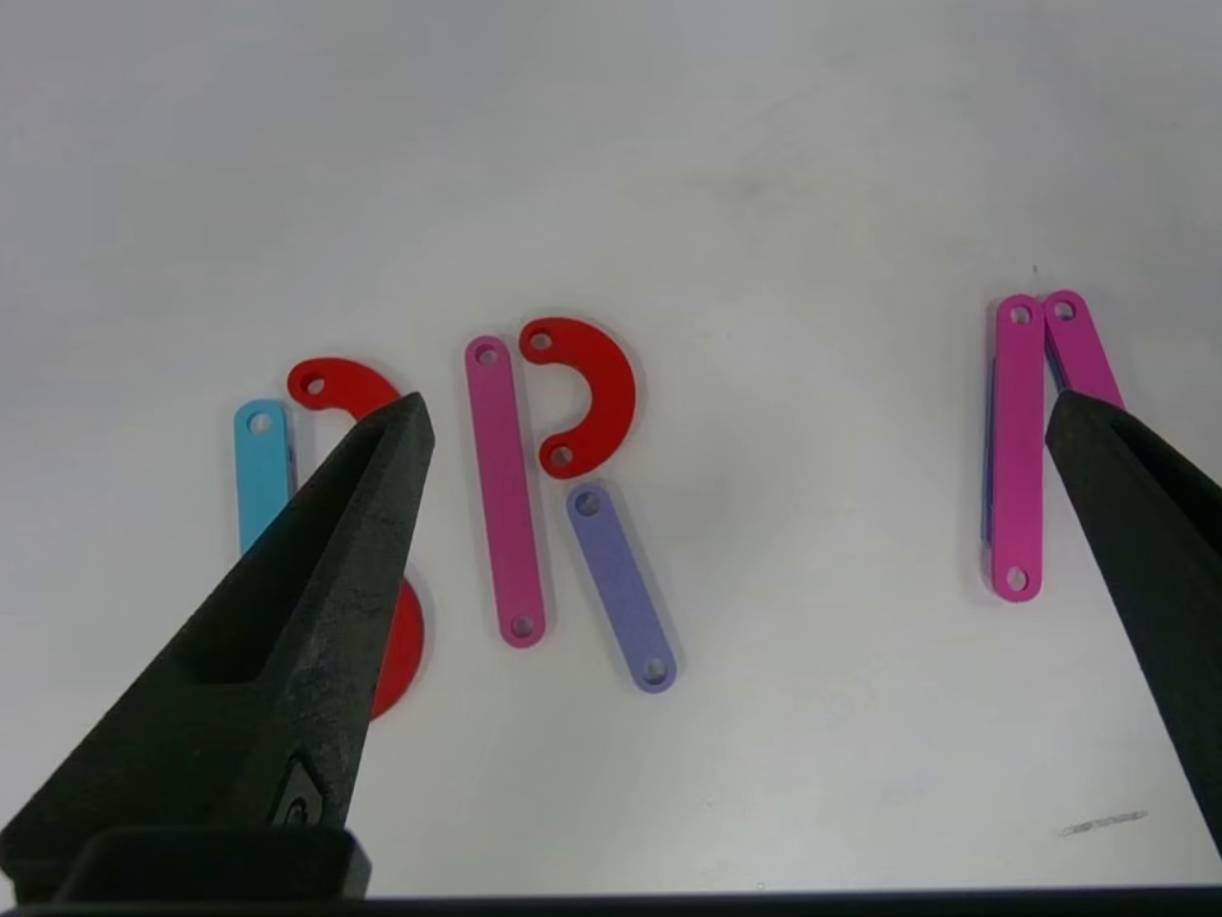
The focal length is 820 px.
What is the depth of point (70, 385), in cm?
34.4
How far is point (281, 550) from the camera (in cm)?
9.0
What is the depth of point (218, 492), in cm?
33.6
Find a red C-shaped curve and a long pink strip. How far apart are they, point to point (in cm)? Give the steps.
Red C-shaped curve: pixel (565, 341), depth ≈ 35.0 cm
Long pink strip: pixel (1017, 358), depth ≈ 34.8 cm
Difference in the image plane ≈ 19.2 cm
Depth difference = 35.0 − 34.8 = 0.2 cm
Total distance = √(difference in the image plane² + depth difference²) = √(19.2² + 0.2²) = 19.2 cm
